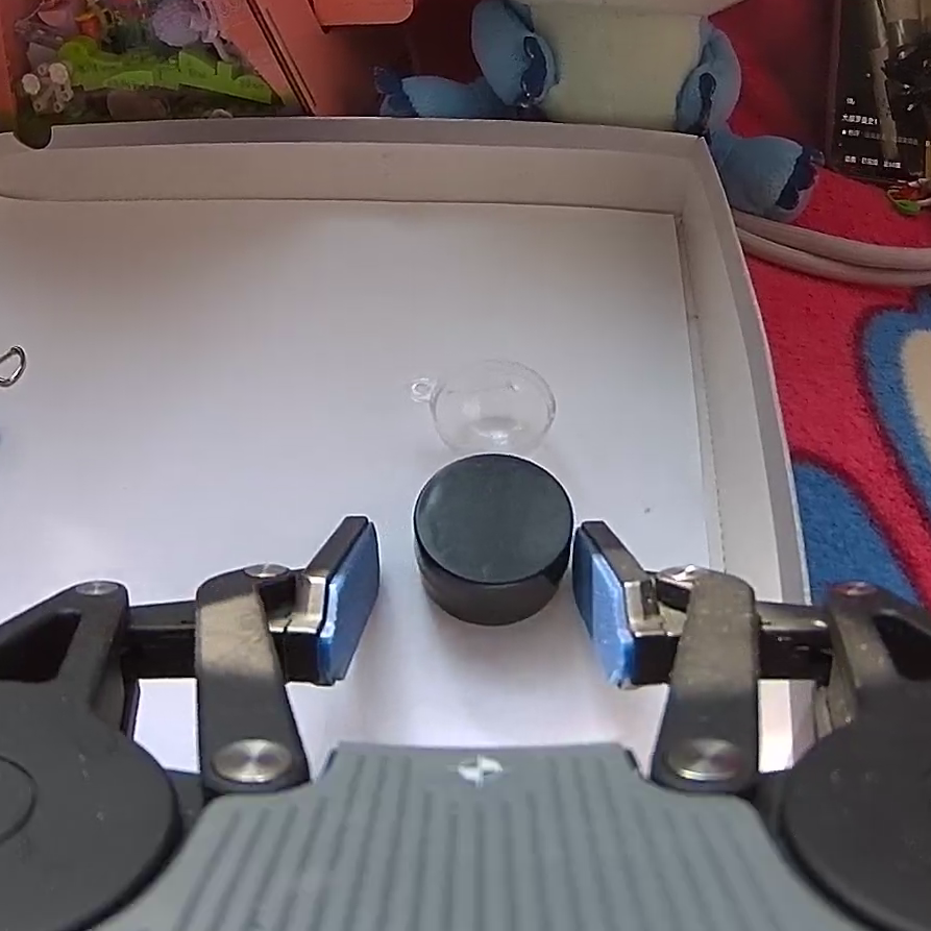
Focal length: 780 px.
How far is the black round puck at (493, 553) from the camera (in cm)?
16.4
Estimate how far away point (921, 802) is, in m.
0.046
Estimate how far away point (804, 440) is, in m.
0.194
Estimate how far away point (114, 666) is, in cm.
7.3
